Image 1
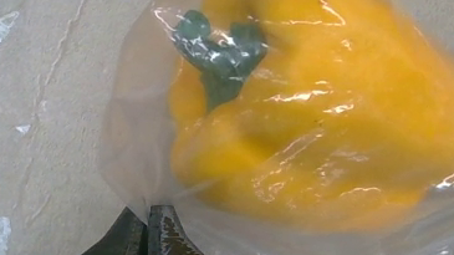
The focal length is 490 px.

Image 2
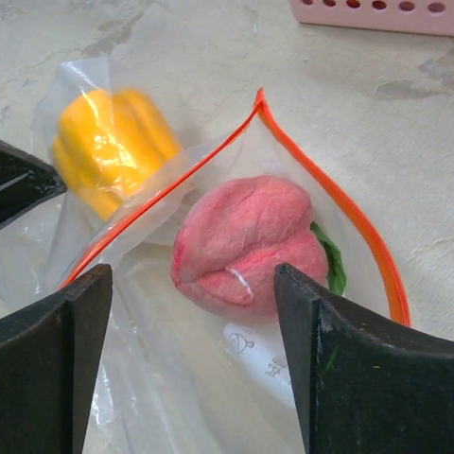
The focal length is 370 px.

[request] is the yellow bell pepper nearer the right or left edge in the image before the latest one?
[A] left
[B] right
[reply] B
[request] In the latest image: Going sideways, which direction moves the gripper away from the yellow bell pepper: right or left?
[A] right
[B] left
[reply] A
